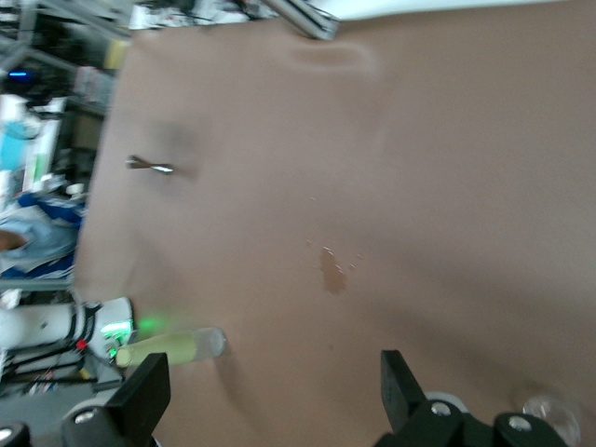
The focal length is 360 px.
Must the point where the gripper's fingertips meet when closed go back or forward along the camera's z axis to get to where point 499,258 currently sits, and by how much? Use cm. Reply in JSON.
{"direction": "forward", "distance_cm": 33.5}

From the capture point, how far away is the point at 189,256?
3.369 ft

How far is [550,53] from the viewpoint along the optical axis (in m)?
0.481

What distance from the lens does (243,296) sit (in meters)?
0.854

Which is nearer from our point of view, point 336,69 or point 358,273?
point 358,273

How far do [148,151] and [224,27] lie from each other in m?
0.506

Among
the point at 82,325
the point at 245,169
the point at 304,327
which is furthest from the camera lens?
the point at 82,325

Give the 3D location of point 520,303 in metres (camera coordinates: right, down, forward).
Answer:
(0.293, 0.104, 0.476)

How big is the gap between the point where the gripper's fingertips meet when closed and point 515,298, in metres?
0.438

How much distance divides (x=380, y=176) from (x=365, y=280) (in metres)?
0.187

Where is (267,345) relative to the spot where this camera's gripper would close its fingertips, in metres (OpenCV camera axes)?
(-0.060, 0.202, 0.622)

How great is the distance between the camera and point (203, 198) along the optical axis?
1009 millimetres

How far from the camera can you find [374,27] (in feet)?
2.221

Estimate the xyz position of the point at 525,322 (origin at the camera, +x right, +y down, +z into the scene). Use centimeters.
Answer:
(29.7, 12.8, 47.0)

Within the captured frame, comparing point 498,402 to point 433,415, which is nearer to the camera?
point 433,415

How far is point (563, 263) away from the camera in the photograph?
44.9 cm

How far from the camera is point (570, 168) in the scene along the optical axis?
1.490 ft

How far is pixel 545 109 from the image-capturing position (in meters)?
0.480

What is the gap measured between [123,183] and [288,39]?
0.906 m

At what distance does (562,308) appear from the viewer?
445 mm

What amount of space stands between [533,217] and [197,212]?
2.657ft

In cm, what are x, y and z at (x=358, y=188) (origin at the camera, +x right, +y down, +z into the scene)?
(10.7, -6.8, 66.8)

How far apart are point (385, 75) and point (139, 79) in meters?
1.115

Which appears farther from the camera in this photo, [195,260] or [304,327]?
[195,260]

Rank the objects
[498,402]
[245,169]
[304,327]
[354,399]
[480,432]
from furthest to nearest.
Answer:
[245,169] → [304,327] → [354,399] → [498,402] → [480,432]

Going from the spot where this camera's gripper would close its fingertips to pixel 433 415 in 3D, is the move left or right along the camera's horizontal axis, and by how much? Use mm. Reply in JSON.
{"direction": "right", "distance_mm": 49}

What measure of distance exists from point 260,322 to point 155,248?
54.6 centimetres
